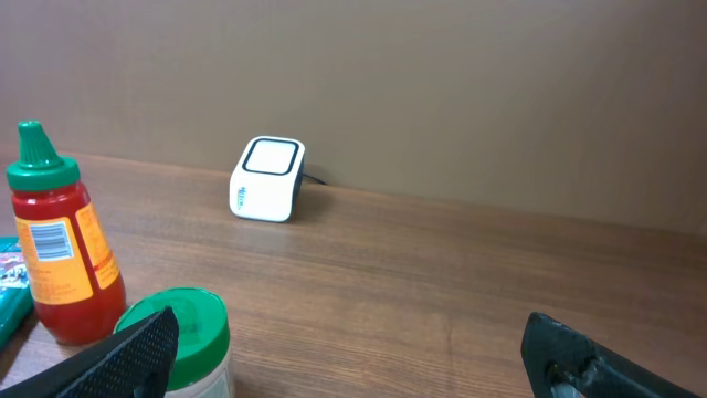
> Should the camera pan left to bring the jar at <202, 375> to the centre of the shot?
yes
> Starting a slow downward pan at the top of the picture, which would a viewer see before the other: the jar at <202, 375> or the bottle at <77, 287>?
the bottle
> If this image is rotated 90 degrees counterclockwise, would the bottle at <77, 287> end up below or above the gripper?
below
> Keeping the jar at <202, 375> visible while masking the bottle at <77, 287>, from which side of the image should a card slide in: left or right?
left
